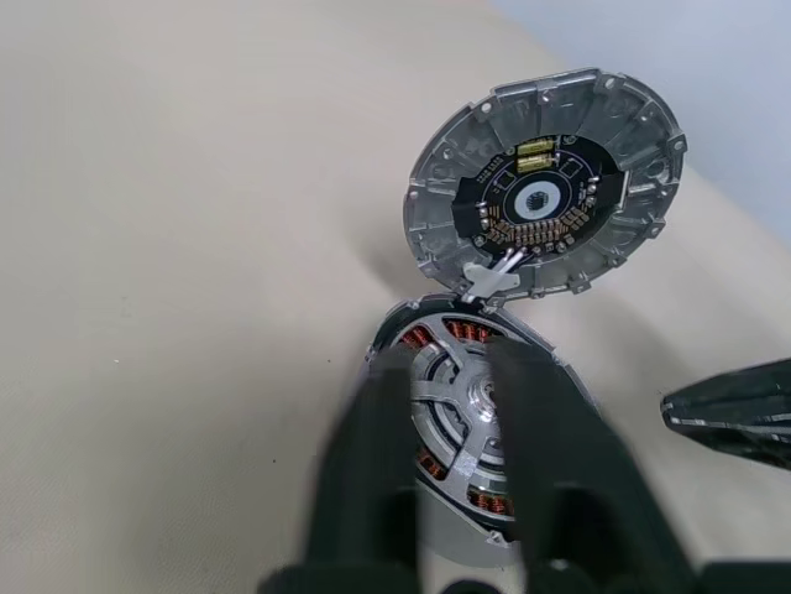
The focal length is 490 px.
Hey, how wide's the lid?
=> 8.7 centimetres
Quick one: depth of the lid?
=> 15.6 centimetres
